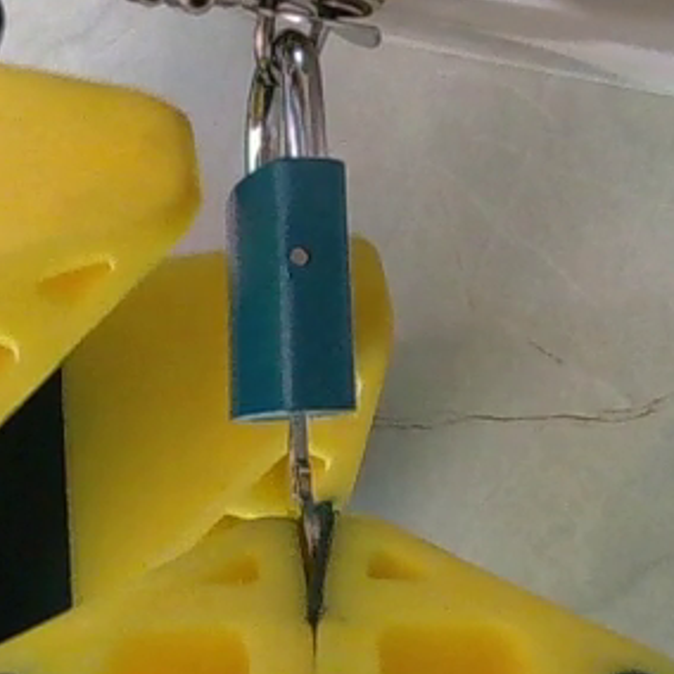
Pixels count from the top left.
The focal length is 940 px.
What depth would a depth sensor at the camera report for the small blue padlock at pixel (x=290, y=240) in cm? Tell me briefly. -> 8.8cm.
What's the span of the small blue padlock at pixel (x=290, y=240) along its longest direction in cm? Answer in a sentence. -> I'd put the small blue padlock at pixel (x=290, y=240) at 3.8cm.
